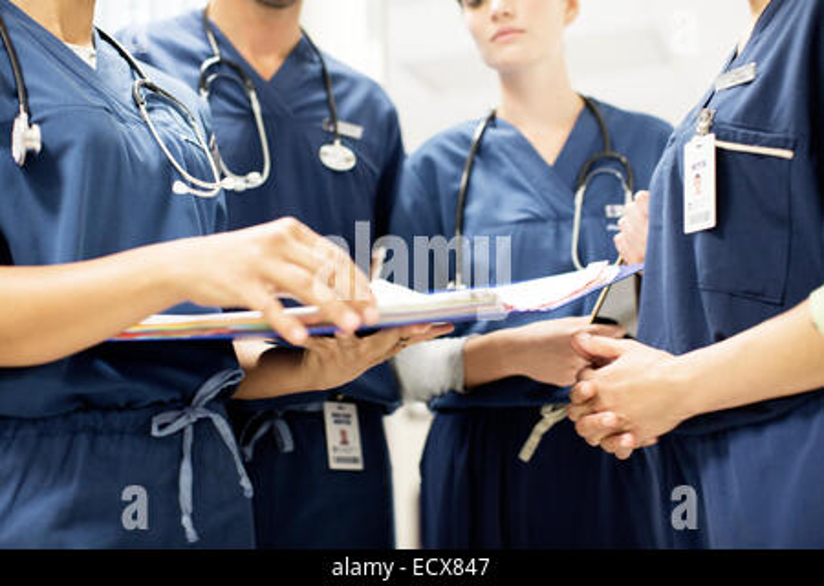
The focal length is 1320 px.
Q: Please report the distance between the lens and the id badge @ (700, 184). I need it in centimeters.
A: The id badge @ (700, 184) lies at roughly 112.0 centimetres from the camera.
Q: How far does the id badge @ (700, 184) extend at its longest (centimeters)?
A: Based on the photo, the length of the id badge @ (700, 184) is estimated at 8.2 centimetres.
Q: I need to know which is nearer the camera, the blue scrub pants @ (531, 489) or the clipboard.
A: Comparing the blue scrub pants @ (531, 489) with the clipboard, the nearer to the camera is the clipboard.
